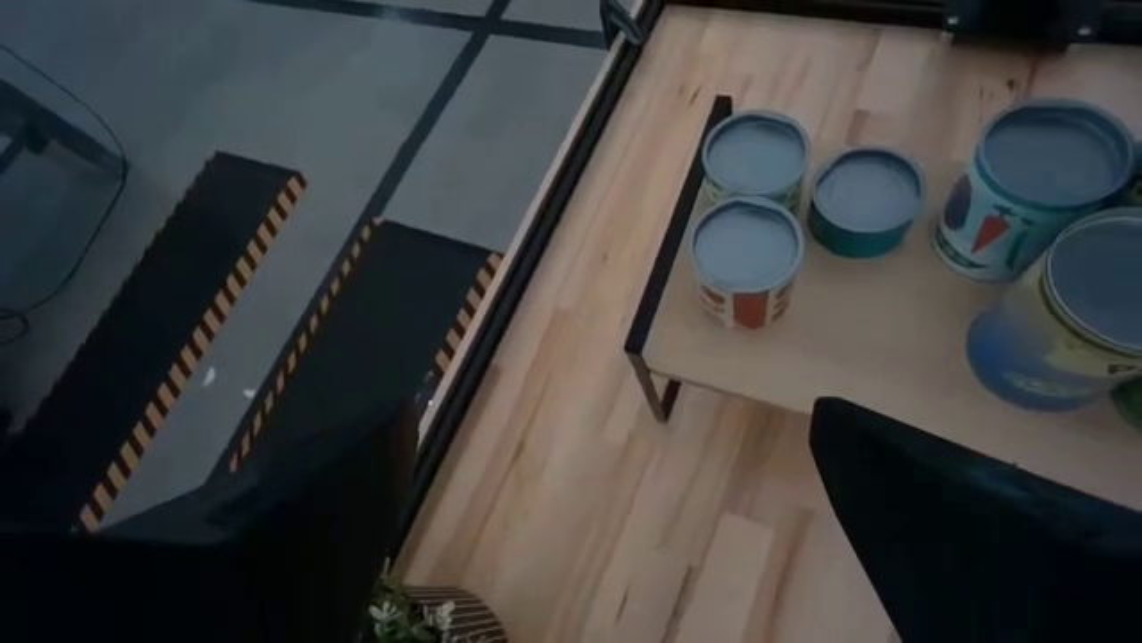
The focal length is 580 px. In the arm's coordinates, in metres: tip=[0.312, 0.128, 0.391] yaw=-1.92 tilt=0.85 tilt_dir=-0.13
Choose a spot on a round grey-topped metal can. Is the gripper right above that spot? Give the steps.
Round grey-topped metal can: at (755, 149)
Spot straight below the gripper: (716, 574)
Gap right in the image ≈ 0.060 m
Gap up in the image ≈ 0.233 m
Image right, in the arm's axes = (cos(yaw), sin(yaw)) = (cos(-1.92), sin(-1.92)) = (-0.342, -0.940)
Image up, in the arm's axes = (-sin(yaw), cos(yaw)) = (0.940, -0.342)
Move = gap right · image right + gap up · image up = 0.060 · (-0.342, -0.940) + 0.233 · (0.940, -0.342) = (0.198, -0.136) m
Goal = tip + move = (0.312, 0.128) + (0.198, -0.136) = (0.510, -0.008) m
Distance to move = √(0.198² + (-0.136)²) = 0.240 m
Lined up (within 0.02 m)? 0.240 ≥ 0.02, so no
